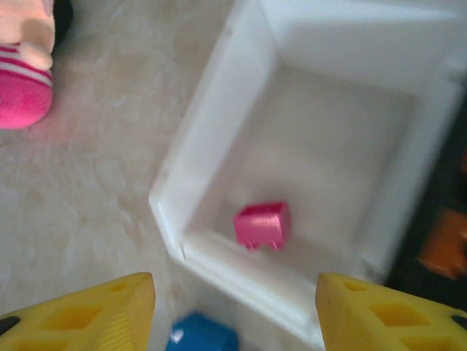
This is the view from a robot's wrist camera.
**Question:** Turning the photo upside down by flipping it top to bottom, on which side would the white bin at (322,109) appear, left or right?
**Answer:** right

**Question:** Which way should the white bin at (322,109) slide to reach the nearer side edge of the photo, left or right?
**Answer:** right

